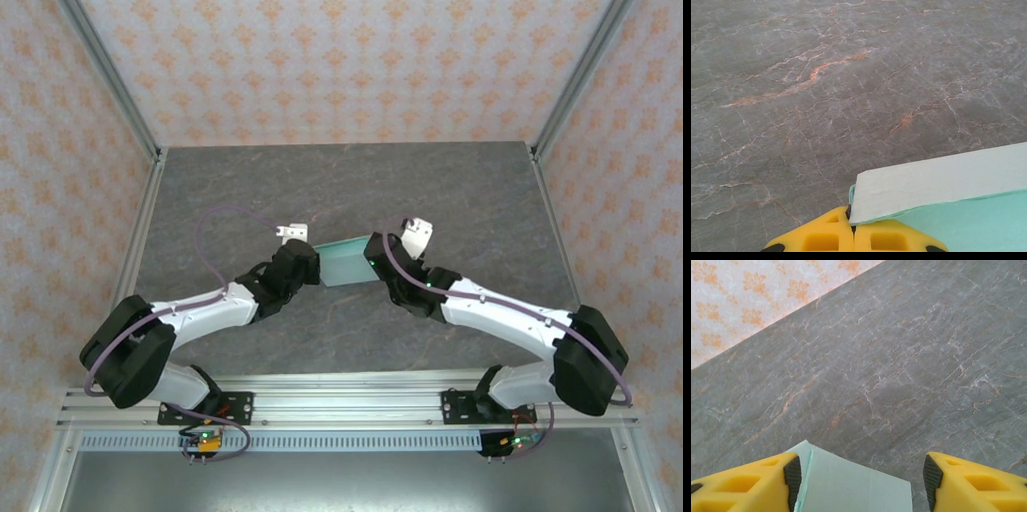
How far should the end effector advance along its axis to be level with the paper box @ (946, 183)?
0.009 m
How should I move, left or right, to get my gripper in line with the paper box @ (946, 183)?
Right
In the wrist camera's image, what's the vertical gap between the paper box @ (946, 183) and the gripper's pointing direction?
Up by 0.013 m
